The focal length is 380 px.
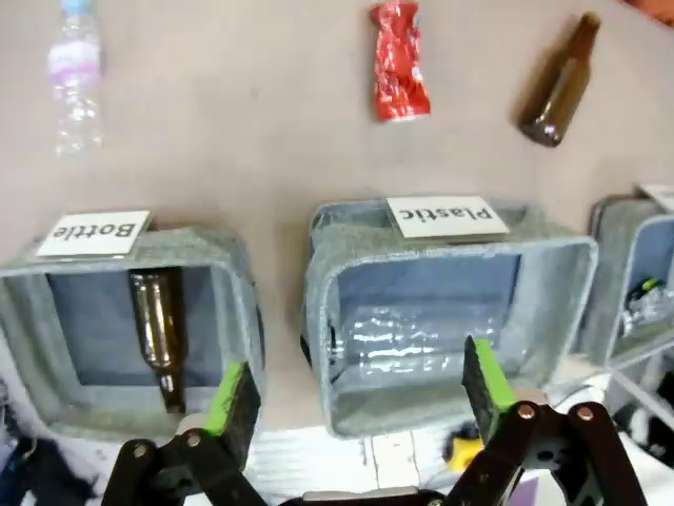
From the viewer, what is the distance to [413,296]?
0.422m

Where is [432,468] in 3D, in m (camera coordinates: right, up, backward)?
(0.206, -0.456, -0.730)

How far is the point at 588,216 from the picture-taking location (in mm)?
435

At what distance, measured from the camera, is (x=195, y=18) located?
0.985 ft

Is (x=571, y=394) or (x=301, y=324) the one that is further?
(x=571, y=394)

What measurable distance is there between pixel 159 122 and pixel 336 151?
17.8 cm

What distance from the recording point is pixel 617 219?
393 mm

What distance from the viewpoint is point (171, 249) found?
31.0 cm

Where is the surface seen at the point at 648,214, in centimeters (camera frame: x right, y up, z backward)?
(39.3, 5.6, -36.7)

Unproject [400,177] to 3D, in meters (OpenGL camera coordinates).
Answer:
(0.065, 0.083, -0.383)

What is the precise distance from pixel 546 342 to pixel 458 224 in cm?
21.0

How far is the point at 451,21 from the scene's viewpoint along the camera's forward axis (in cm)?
33.7

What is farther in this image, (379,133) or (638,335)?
(638,335)

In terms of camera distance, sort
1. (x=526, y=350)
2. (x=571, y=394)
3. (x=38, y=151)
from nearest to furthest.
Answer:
1. (x=38, y=151)
2. (x=526, y=350)
3. (x=571, y=394)

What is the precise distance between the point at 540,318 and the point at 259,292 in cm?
33.7

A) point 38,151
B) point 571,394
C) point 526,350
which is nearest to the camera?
point 38,151

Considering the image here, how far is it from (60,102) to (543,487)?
122.1cm

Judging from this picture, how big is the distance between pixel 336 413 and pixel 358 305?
124mm

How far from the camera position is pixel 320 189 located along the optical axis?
14.75 inches

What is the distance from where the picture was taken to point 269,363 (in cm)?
43.1

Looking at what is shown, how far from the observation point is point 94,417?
38.0 centimetres

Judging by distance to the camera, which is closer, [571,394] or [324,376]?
[324,376]

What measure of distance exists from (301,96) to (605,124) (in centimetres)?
39.4
